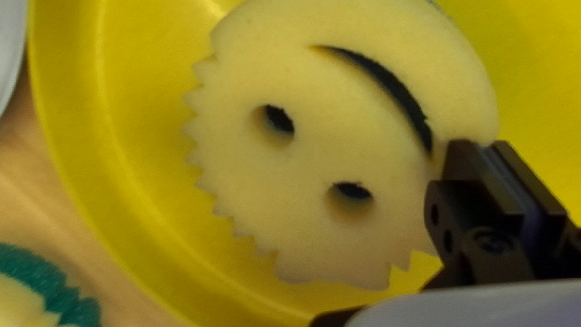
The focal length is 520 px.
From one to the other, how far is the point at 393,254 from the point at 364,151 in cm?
3.9

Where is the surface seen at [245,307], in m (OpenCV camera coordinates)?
(-0.021, 0.068, 0.241)

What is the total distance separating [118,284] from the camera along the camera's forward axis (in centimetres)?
26.2

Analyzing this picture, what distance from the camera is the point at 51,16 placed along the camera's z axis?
0.614ft

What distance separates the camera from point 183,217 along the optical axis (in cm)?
23.2

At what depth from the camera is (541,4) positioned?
6.91 inches

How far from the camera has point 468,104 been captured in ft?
0.471

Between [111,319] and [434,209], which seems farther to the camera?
[111,319]

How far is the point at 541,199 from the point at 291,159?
75 millimetres

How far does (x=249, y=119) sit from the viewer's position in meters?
0.167

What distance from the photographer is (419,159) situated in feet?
0.509

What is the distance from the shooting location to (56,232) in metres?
0.255

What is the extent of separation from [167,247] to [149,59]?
0.086m

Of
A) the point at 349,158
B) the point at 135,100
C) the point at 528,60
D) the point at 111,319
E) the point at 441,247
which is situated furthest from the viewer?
the point at 111,319

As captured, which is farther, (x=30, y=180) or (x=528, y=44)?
(x=30, y=180)

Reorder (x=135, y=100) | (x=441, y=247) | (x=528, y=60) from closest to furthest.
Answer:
1. (x=441, y=247)
2. (x=528, y=60)
3. (x=135, y=100)

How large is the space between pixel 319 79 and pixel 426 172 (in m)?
0.043

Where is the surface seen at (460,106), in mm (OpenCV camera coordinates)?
(46, -15, 145)

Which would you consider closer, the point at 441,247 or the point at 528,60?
the point at 441,247

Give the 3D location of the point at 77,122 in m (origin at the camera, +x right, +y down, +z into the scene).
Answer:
(-0.087, -0.017, 0.209)

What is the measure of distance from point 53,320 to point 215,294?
0.271 ft

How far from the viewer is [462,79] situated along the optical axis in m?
0.141

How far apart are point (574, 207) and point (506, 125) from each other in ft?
0.142
